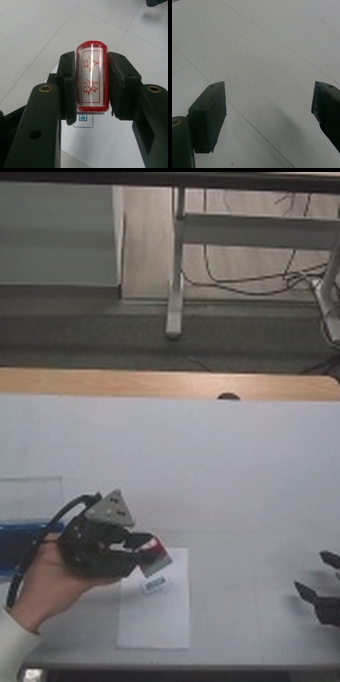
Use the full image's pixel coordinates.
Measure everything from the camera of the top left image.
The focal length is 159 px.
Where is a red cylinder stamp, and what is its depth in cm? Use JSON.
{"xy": [91, 80], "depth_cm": 10.3}
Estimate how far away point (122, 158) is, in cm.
17.6
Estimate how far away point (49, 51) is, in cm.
22.2
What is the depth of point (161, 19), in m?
0.286
